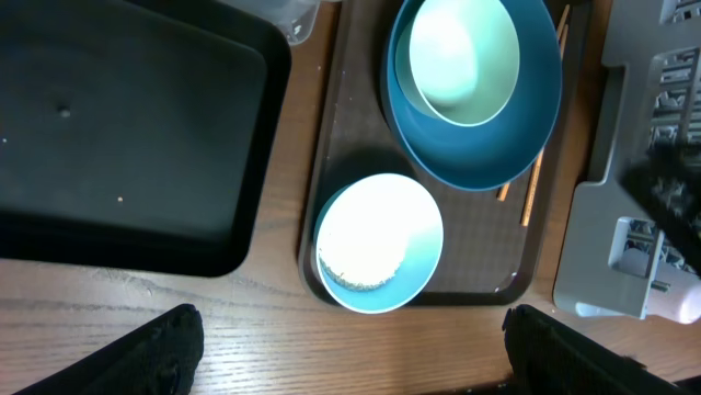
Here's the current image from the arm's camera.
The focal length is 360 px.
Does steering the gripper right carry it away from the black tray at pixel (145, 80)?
yes
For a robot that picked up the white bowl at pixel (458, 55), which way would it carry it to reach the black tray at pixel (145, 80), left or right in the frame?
left
